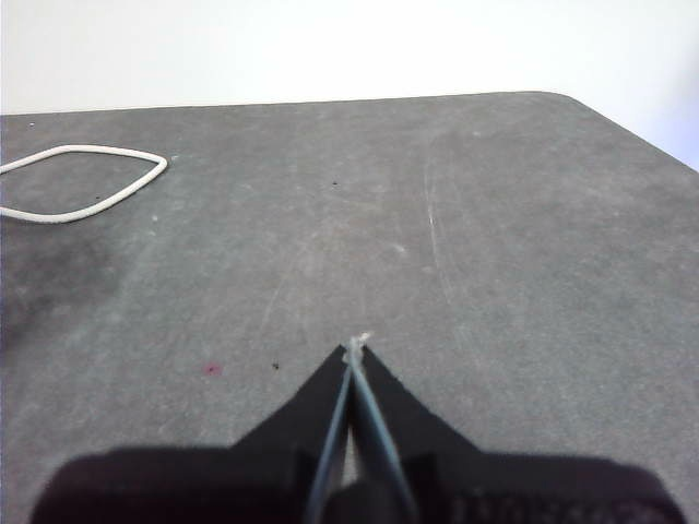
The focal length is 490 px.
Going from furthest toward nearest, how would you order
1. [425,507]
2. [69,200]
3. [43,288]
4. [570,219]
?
[69,200] > [570,219] > [43,288] > [425,507]

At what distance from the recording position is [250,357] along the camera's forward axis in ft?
0.964

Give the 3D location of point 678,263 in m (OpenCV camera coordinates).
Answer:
(0.241, 0.003, 0.372)

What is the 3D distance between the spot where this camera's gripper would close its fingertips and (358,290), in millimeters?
214

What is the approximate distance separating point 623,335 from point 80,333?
0.339 metres

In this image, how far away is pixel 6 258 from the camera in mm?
384

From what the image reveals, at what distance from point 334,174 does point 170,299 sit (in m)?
0.234

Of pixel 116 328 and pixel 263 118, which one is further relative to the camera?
pixel 263 118

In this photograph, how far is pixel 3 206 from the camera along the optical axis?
0.455 m

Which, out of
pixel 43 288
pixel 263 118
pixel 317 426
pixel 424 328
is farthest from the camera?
pixel 263 118

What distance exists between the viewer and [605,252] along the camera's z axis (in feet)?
1.262

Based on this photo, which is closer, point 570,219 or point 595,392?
point 595,392

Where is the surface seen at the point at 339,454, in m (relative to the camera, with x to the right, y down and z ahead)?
(-0.004, 0.042, 0.105)

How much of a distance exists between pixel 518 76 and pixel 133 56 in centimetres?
54.3

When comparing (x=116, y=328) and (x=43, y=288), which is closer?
(x=116, y=328)

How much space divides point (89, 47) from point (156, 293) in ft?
1.589

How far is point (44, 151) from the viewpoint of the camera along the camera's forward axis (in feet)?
1.879

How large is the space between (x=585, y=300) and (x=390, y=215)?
0.177 m

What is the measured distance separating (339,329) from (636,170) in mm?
384

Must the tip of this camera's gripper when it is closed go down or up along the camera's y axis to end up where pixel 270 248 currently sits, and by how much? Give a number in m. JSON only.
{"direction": "up", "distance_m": 0.036}

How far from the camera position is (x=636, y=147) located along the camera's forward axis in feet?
1.856

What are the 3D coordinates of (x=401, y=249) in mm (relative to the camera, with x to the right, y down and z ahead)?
(35, -9, 393)

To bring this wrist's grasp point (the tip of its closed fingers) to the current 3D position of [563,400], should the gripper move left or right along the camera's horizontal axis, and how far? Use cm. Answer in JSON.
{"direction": "right", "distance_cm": 11.0}

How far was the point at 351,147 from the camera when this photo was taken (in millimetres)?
578

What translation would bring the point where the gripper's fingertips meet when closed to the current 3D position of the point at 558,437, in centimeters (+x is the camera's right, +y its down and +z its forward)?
(10.0, 6.3, 11.3)

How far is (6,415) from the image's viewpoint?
0.849 ft

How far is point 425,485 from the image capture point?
0.203 ft
